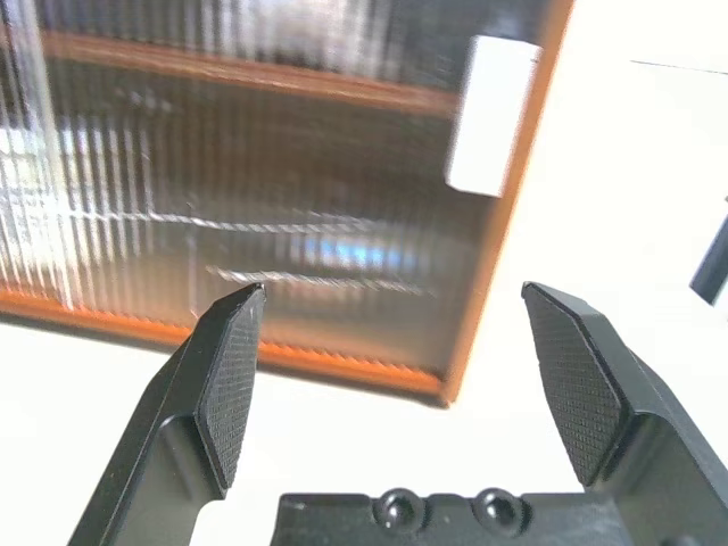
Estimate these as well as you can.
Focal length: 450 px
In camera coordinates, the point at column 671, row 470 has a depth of 0.07 metres.
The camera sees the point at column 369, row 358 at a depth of 0.28 metres.
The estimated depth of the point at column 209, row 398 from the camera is 0.07 metres.
